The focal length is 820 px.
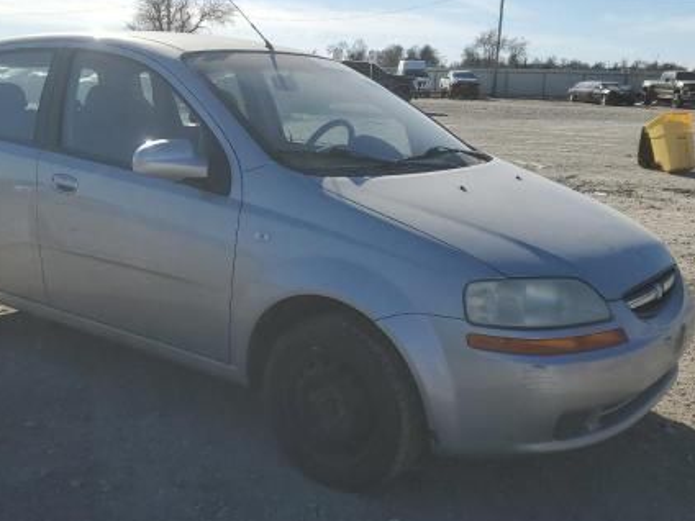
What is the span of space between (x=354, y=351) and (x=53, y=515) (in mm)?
1264

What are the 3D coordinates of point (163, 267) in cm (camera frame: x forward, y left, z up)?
(346, 78, -3)

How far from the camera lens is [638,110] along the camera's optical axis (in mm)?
40940

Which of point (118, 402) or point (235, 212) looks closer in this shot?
point (235, 212)

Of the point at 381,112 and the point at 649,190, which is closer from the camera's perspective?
the point at 381,112

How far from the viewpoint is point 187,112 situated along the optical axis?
3.54 metres

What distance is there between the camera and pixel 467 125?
25658 mm

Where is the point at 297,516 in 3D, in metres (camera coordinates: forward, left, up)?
(3.05, 0.19, -0.95)

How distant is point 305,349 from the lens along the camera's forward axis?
3.13 meters

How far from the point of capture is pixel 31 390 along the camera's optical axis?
3985mm

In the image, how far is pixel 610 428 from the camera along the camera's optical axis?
3085mm

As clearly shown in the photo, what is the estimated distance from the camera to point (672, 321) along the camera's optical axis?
3.27m

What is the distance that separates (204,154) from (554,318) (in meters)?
1.52

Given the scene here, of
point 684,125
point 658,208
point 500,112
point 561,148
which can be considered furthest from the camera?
point 500,112

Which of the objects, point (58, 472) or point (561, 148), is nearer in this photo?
point (58, 472)

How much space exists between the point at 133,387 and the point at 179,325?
2.54 feet

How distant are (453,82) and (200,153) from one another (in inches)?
1987

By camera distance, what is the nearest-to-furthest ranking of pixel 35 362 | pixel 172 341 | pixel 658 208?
pixel 172 341 → pixel 35 362 → pixel 658 208

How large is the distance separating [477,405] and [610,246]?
89 centimetres

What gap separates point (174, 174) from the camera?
329cm

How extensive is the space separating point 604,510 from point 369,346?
112cm

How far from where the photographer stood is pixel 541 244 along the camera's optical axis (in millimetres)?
3051

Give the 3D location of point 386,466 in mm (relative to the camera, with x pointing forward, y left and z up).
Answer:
(3040, -139, -752)
